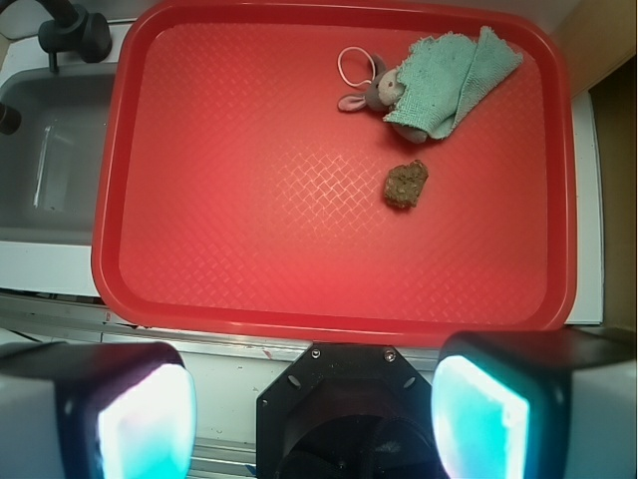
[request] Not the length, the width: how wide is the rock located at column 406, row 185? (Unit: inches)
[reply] 1.2
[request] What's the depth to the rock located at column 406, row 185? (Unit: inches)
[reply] 10.4
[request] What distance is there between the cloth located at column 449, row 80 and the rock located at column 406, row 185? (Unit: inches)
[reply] 3.7
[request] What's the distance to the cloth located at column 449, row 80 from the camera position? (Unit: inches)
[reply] 10.2
